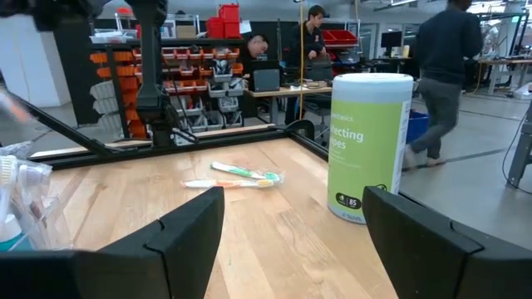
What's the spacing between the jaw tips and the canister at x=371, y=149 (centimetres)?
That's about 28.4 centimetres.
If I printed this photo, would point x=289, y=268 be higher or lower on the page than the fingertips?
Point x=289, y=268 is lower in the photo.
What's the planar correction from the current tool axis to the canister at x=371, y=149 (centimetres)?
Move the gripper 13.0 centimetres right and 6.9 centimetres down.
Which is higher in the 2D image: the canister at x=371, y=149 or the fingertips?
The canister at x=371, y=149 is higher in the 2D image.
